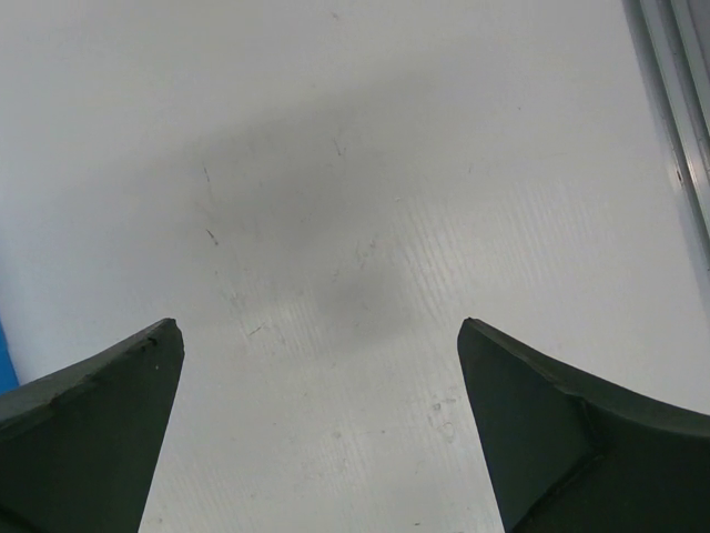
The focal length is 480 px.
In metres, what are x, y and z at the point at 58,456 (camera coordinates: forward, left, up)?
(0.077, 0.050, -0.032)

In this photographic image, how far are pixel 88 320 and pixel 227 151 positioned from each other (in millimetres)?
151

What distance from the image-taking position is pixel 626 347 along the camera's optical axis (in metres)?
0.325

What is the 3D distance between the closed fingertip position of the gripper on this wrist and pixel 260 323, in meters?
0.180

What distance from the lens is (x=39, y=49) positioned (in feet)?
0.997

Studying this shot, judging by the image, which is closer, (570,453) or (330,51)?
(570,453)

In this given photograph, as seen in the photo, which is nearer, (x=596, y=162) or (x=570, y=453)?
(x=570, y=453)

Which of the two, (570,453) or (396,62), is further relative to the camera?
(396,62)

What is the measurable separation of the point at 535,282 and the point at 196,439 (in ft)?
0.831

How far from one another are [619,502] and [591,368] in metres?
0.283

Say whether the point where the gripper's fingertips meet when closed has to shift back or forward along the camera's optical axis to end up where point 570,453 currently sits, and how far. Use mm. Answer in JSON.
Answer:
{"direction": "back", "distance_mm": 64}

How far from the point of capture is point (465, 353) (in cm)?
14.7

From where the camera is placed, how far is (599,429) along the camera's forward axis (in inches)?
3.01

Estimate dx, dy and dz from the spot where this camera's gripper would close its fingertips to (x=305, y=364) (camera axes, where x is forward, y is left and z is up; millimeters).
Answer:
(174, 23, -47)

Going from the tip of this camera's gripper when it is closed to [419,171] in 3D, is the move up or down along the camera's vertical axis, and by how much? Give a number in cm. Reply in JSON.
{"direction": "up", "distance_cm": 8.0}

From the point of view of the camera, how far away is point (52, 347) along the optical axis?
0.319 m

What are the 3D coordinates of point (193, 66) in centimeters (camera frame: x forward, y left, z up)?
(30.6, 10.6, 13.1)

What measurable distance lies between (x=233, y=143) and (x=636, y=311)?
0.286 meters

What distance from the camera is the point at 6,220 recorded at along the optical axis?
1.022ft

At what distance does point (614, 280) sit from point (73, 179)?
1.196 ft

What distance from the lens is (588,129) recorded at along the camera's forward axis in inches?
12.36

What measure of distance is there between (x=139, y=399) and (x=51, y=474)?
36mm

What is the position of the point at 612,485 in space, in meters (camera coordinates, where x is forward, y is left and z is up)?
(0.073, -0.038, -0.033)

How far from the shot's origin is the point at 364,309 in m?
0.320

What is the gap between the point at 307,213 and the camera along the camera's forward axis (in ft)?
1.032
